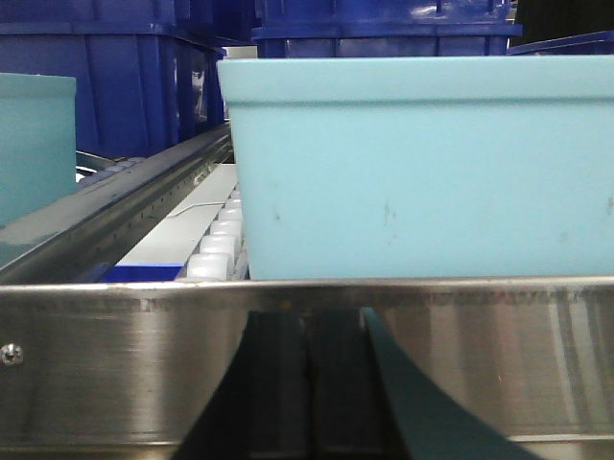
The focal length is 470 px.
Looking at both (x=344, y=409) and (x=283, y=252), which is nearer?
(x=344, y=409)

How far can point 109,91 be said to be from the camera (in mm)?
618

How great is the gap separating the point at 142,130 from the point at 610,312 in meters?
0.596

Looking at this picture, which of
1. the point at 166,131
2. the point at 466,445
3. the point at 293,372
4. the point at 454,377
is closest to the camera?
the point at 466,445

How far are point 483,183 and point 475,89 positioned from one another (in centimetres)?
4.6

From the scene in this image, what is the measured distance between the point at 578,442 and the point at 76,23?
684mm

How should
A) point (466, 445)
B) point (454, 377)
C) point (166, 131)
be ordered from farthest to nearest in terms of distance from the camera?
1. point (166, 131)
2. point (454, 377)
3. point (466, 445)

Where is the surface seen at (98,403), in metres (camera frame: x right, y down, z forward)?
(-0.092, 0.084, 0.211)

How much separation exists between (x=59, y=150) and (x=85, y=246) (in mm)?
135

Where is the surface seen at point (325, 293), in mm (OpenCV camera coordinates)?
(9, 39, 231)

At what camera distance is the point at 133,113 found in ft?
2.091

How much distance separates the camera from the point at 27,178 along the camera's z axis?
1.215 feet

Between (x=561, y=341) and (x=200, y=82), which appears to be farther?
(x=200, y=82)

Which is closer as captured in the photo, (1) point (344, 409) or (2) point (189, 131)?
(1) point (344, 409)

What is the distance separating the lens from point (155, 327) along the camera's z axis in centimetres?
21.0

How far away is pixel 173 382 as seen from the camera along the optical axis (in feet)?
0.696

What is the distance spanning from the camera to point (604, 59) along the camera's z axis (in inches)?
8.36

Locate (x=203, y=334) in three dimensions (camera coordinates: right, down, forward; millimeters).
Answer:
(-46, 54, 213)

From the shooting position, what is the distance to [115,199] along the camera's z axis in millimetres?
375

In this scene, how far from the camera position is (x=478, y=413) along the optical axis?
218 millimetres

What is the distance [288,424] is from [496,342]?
17.6 centimetres

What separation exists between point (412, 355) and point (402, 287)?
1.23 inches

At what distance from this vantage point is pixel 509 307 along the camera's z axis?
22.2cm
